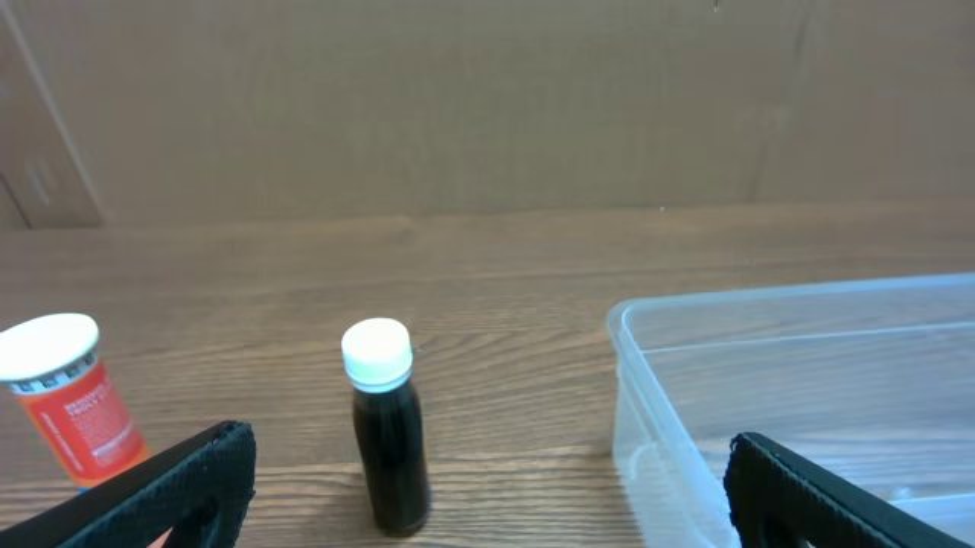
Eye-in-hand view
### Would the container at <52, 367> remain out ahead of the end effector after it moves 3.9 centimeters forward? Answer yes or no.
Yes.

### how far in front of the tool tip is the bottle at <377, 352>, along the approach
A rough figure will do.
In the pointing direction, the distance still to close between the jaws and the bottle at <377, 352> is 10 centimeters.

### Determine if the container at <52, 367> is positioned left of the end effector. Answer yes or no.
Yes.

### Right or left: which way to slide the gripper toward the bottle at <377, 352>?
Compared with the jaws, the bottle at <377, 352> is off to the left.

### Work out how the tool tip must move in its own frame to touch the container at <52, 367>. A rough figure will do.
In the gripper's own frame, the offset from the fingertips to the container at <52, 367> is 15 centimeters left, 3 centimeters down and 7 centimeters forward.

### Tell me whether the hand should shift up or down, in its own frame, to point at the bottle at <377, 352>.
For pointing at the bottle at <377, 352>, the required vertical shift in the gripper's frame is down.

